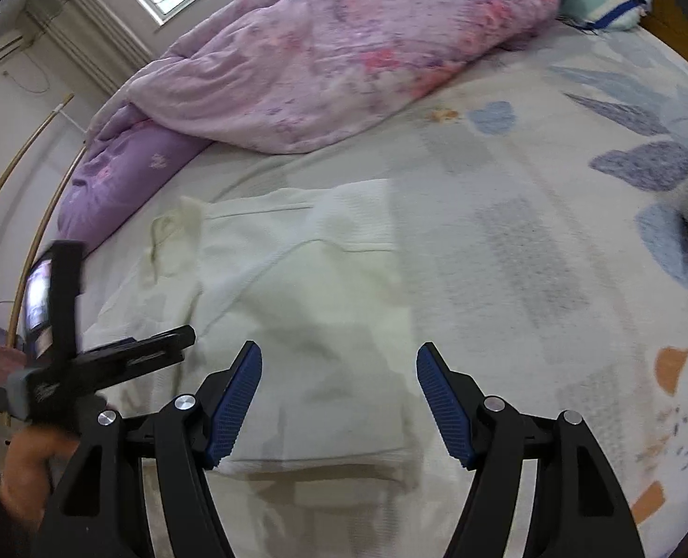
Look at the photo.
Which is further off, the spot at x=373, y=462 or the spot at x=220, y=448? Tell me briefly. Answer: The spot at x=373, y=462.
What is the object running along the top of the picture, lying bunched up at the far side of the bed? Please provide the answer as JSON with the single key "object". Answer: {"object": "quilt"}
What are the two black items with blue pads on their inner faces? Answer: Gripper fingers
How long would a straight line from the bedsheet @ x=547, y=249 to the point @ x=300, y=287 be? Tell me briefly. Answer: Best guess: 22.8 cm.
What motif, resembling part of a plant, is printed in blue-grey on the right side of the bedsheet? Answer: Leaves
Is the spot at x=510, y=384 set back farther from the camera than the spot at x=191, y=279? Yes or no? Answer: no
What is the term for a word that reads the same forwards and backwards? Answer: A palindrome
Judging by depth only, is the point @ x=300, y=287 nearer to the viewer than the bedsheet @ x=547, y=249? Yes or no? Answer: no
